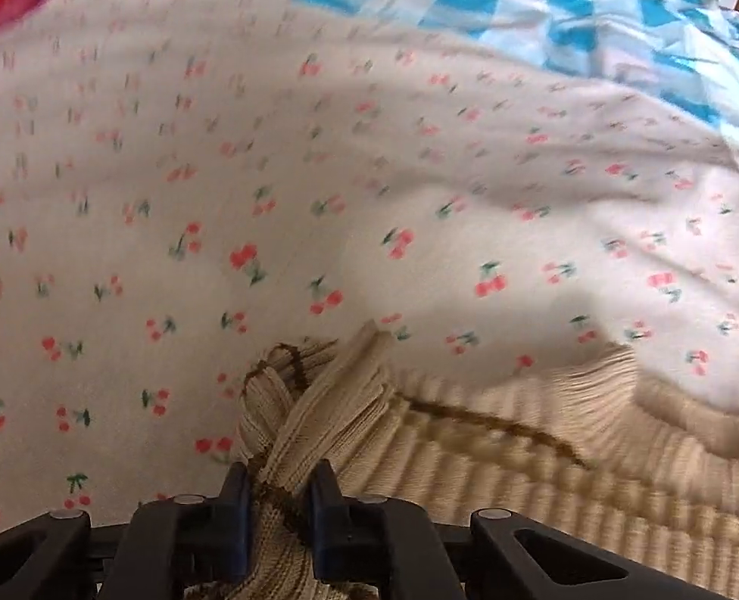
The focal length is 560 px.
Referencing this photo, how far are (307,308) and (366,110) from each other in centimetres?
15.2

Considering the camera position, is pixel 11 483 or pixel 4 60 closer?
pixel 11 483

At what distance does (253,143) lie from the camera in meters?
0.29

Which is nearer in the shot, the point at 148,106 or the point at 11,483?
the point at 11,483

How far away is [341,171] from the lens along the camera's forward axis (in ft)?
0.90

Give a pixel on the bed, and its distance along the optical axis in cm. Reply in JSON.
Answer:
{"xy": [207, 194], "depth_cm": 25.2}

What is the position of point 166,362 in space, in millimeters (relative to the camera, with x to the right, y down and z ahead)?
(-79, 24, 211)

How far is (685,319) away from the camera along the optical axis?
0.25 m

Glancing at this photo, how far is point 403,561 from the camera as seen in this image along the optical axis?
7.3cm

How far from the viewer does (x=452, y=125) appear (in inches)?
13.23

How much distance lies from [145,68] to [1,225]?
0.16 metres

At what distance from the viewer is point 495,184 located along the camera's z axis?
0.29 metres

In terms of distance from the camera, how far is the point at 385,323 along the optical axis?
0.24 meters

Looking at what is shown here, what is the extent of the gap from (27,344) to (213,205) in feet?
0.34

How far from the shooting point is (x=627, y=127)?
34.9 cm

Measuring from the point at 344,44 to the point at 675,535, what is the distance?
1.188ft

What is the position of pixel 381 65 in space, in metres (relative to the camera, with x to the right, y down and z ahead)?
(0.013, -0.162, 0.369)

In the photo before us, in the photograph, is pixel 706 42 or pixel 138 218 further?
pixel 706 42
